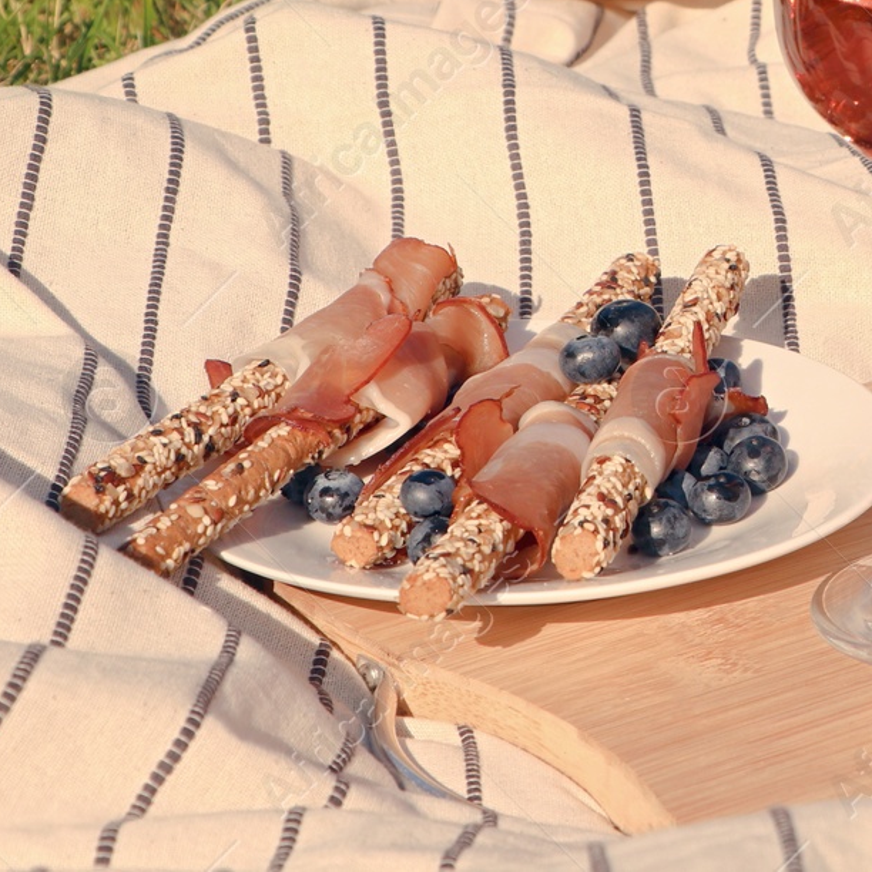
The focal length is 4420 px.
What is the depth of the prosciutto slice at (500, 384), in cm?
102.9
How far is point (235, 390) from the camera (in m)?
1.016
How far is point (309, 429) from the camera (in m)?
1.020
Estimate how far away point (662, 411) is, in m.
0.963
